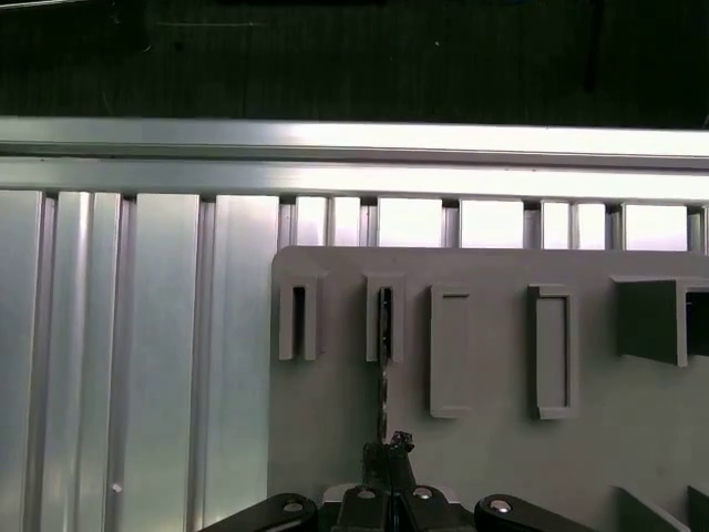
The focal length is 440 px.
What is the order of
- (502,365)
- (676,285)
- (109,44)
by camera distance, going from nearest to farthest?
(676,285)
(502,365)
(109,44)

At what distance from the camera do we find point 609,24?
1.037 meters

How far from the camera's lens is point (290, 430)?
20.4 cm

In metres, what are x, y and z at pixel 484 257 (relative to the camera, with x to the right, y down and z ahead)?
(0.061, -0.007, 0.204)

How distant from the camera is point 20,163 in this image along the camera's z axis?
215mm

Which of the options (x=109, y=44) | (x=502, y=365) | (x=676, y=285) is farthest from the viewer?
(x=109, y=44)

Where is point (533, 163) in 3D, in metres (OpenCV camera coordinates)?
(0.088, -0.053, 0.213)

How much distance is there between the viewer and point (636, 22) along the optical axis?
1037mm

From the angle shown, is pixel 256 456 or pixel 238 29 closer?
pixel 256 456

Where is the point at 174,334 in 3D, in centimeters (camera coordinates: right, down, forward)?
(-8.6, 3.0, 21.2)

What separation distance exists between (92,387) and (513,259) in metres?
0.211

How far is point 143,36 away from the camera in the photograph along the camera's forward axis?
40.64 inches

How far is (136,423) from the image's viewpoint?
0.211 meters

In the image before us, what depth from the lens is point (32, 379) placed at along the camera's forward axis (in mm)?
212

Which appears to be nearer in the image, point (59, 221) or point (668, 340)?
point (668, 340)

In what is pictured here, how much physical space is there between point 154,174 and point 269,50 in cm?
95.1

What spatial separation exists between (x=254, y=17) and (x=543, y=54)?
693 mm

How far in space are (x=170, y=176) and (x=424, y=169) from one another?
0.409 feet

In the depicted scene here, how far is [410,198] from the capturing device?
0.698ft

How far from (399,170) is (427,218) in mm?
27

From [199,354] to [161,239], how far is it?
0.192 feet

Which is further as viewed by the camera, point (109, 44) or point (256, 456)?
point (109, 44)

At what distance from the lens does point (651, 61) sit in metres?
1.034
